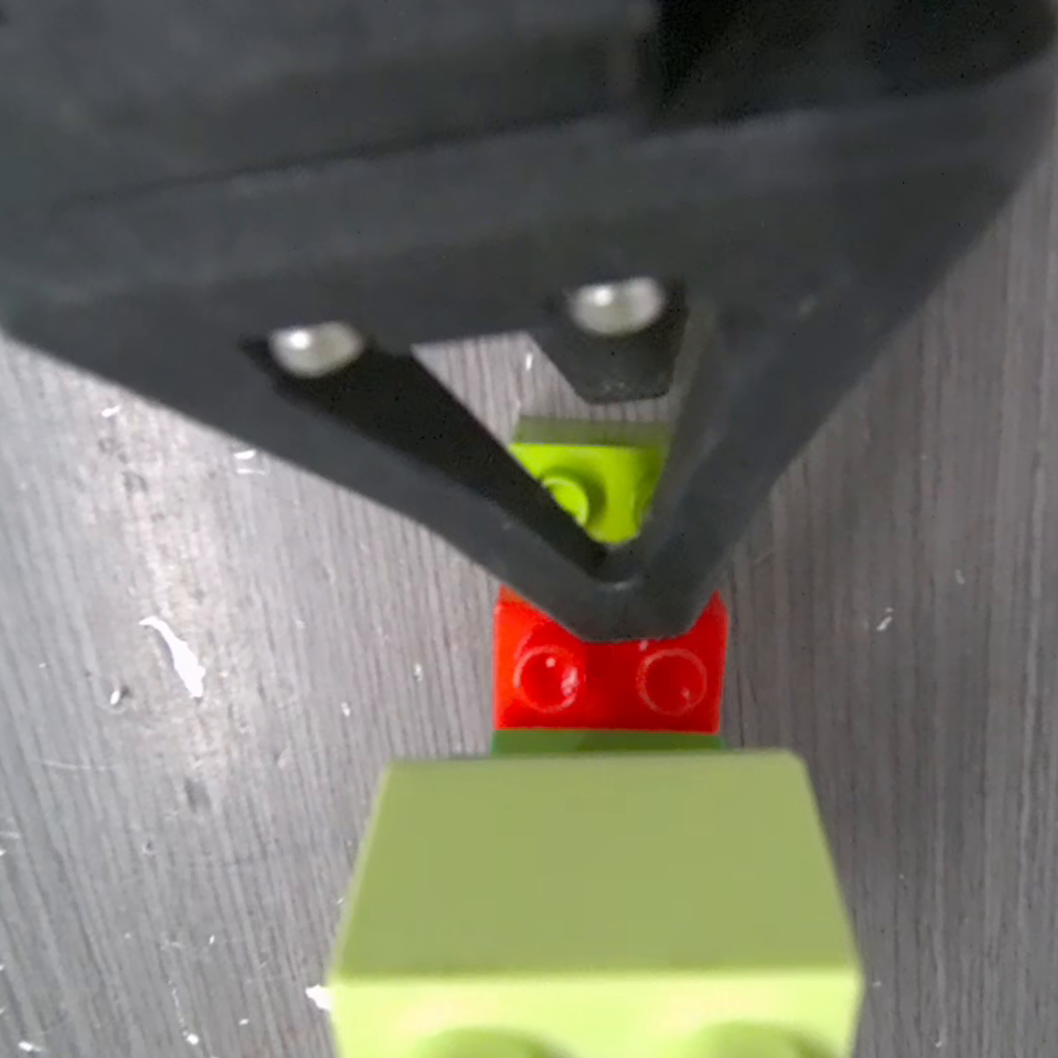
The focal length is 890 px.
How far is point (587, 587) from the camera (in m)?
0.10
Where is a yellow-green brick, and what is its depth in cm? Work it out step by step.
Position in the image: (594, 956)
Edges: (336, 1038), (853, 1038)
Apparent size = 853 - 336 = 517 px
True size ≈ 3.5 cm
Distance from the camera = focal length * true size / apparent size = 890 * 3.5 / 517 = 6.0 cm
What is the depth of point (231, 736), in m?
0.17
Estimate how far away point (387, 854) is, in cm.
6.7
